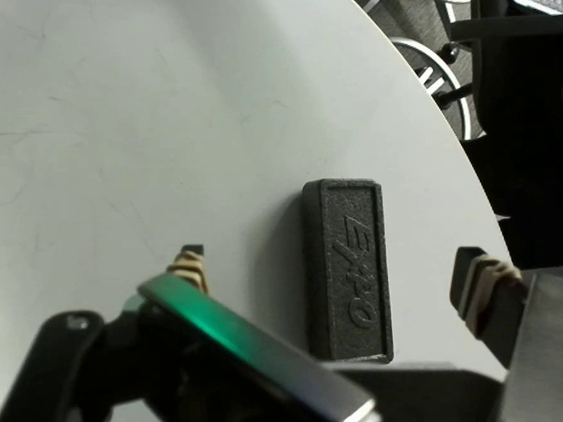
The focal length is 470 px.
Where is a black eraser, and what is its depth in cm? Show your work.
Pixel: (351, 282)
Opposite edges: (306, 273), (386, 269)
Size in pixels = √((386 − 306)² + (273 − 269)²) = 80 px
Physical size ≈ 5.6 cm
Depth = focal length × physical size ÷ size in pixels = 470 × 5.6 ÷ 80 = 32.9 cm
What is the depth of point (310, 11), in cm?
36.1
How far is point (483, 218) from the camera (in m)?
0.39
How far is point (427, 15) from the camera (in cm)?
171.2
